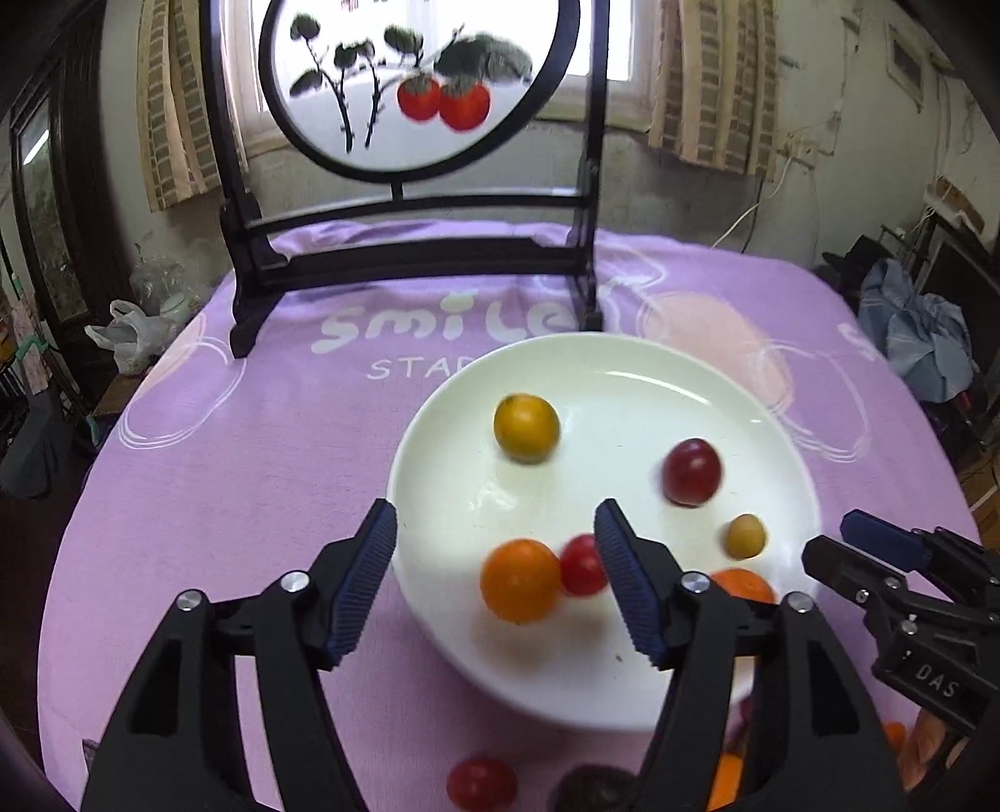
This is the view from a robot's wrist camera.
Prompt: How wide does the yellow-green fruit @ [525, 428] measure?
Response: The yellow-green fruit @ [525, 428]: about 3.8 cm.

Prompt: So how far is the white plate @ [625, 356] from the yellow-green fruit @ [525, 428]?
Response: ~11.3 cm

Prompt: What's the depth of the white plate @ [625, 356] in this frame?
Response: I'd say 27.3 cm.

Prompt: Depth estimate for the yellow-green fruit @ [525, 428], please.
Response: Approximately 21.3 cm.

